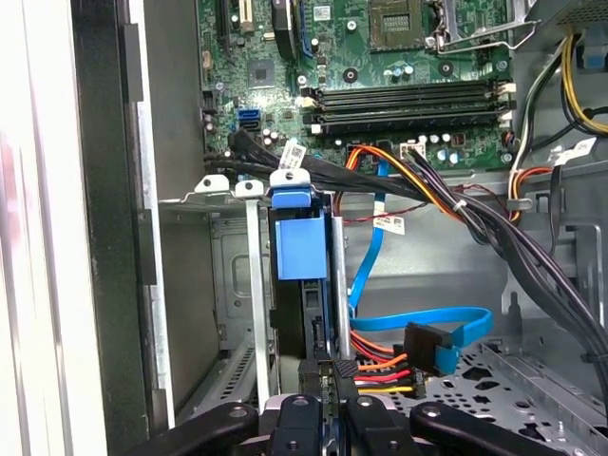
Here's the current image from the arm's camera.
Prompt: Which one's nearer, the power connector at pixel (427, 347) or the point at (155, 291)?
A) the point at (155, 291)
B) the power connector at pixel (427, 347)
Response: B)

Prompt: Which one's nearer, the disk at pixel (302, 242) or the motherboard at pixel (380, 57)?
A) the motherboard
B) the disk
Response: B)

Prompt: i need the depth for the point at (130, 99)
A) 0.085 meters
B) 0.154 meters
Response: B)

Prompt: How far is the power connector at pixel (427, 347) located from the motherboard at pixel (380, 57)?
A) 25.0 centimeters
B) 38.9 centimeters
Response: A)

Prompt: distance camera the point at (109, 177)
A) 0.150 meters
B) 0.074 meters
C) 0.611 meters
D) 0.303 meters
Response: A)

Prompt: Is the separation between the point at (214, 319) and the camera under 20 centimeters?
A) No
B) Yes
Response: A)

